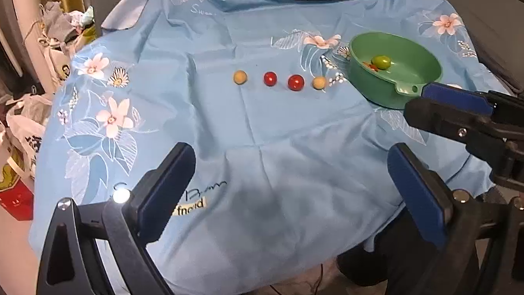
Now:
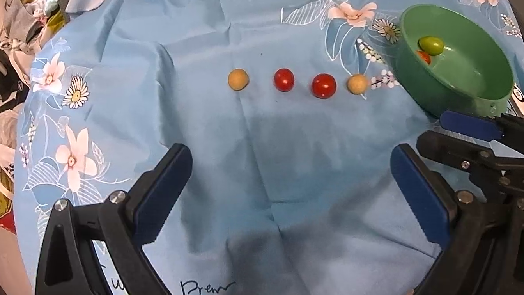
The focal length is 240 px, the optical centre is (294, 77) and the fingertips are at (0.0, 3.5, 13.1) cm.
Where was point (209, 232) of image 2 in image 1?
[214, 153]
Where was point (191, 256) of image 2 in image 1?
[200, 160]
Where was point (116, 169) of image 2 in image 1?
[149, 124]
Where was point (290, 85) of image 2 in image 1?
[273, 81]
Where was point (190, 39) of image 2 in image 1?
[208, 52]
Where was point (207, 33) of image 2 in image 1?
[219, 49]
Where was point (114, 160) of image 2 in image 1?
[149, 118]
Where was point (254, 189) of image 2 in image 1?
[246, 137]
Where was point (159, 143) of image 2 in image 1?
[187, 104]
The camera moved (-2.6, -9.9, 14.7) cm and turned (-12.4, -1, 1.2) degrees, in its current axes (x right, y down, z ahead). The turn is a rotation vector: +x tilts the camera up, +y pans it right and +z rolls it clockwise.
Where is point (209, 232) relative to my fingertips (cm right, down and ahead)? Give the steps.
Match in image 1: (214, 153)
Lens distortion: too large to triangulate
Depth by eye ≈ 17.4 cm
Right of the camera ≈ -7.7 cm
Down from the camera ≈ 14.0 cm
From the fingertips = (right, down, depth) − fingertips = (-7.7, 14.0, 17.4) − (0.0, 3.5, 13.1) = (-7.7, 10.5, 4.3) cm
If I closed now, would that point be between the fingertips? no
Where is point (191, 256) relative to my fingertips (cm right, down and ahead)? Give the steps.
Match in image 1: (200, 160)
Lens distortion: too large to triangulate
Depth by eye ≈ 14.7 cm
Right of the camera ≈ -8.8 cm
Down from the camera ≈ 15.1 cm
From the fingertips = (right, down, depth) − fingertips = (-8.8, 15.1, 14.7) − (0.0, 3.5, 13.1) = (-8.8, 11.6, 1.6) cm
If I closed now, would that point be between the fingertips? no
